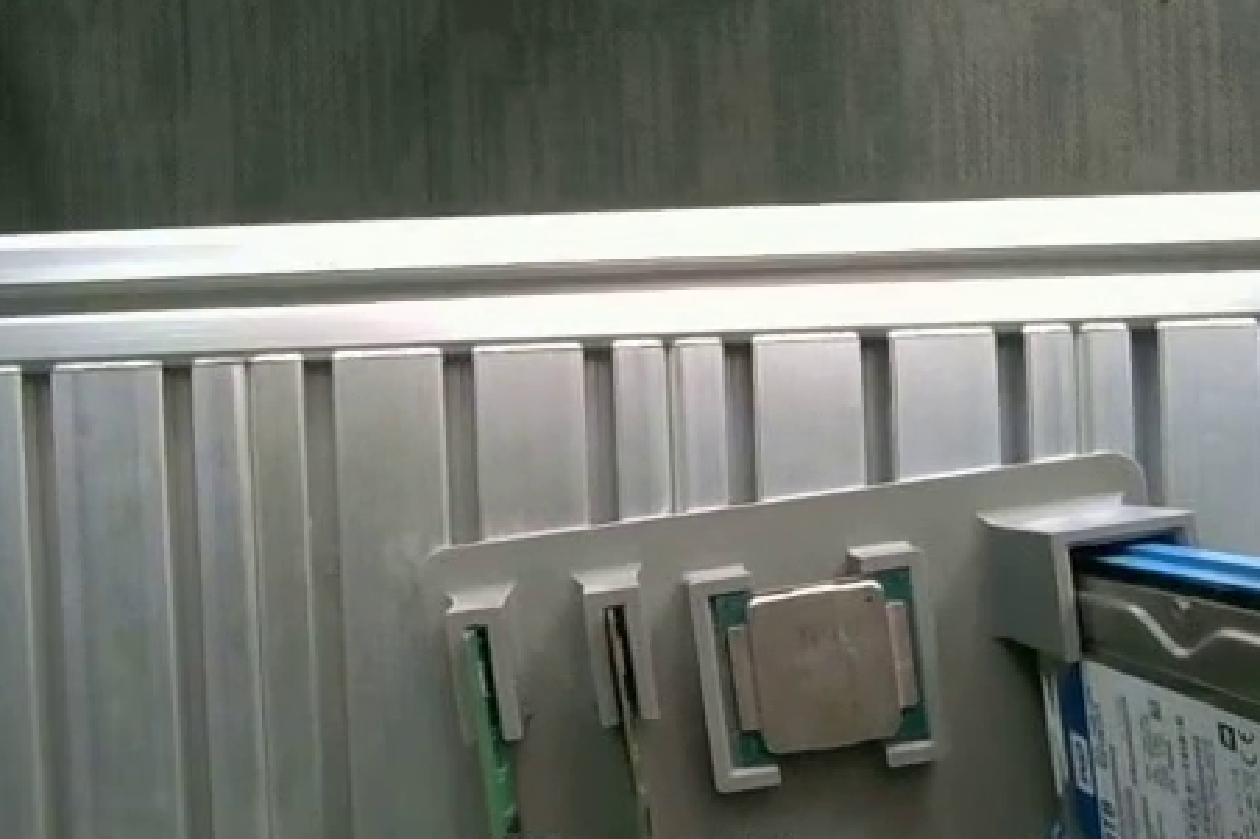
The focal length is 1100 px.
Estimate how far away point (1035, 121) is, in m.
1.174
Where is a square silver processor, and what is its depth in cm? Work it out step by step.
Position in the image: (829, 645)
Edges: (823, 586), (838, 744)
Span in pixels = √((838 - 823)² + (744 - 586)²) = 159 px
Actual span ≈ 4.3 cm
Depth = focal length · actual span / span in pixels = 1100 · 4.3 / 159 = 29.7 cm
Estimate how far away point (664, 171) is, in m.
1.155
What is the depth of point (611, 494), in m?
0.316
